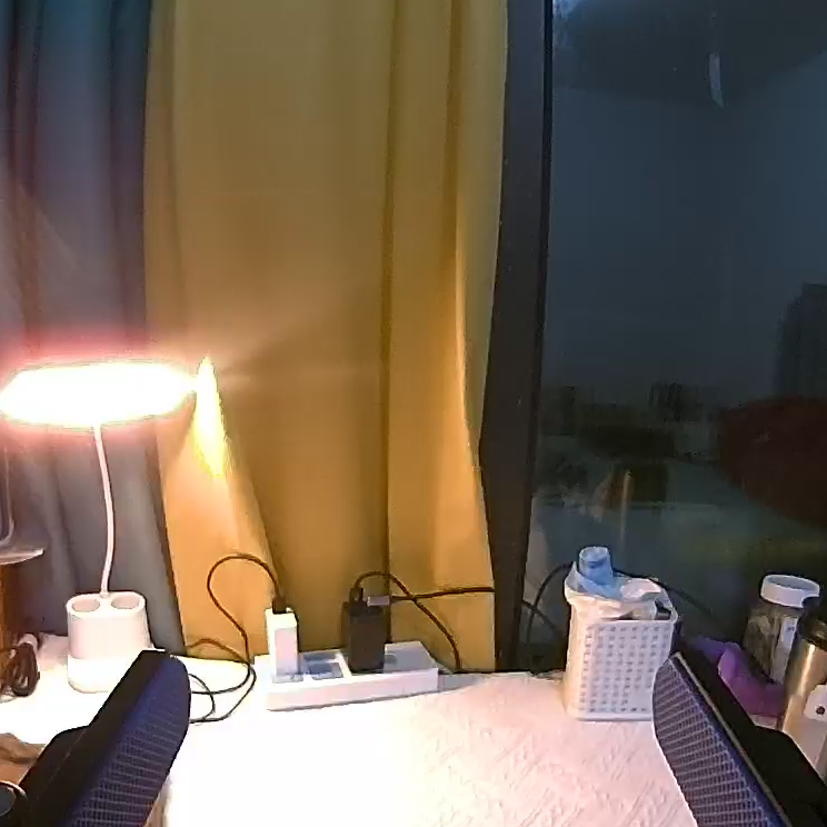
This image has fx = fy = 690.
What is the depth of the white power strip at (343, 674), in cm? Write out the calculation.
Real size ≈ 18.8 cm
Edges: (258, 684), (438, 665)
Size in the image = √((438 - 258)² + (684 - 665)²) = 181 px
Depth = focal length × real size / size in the image = 690 × 18.8 / 181 = 71.7 cm
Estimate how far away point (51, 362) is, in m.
0.583
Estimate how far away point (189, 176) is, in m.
0.525
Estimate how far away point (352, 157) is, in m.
0.585
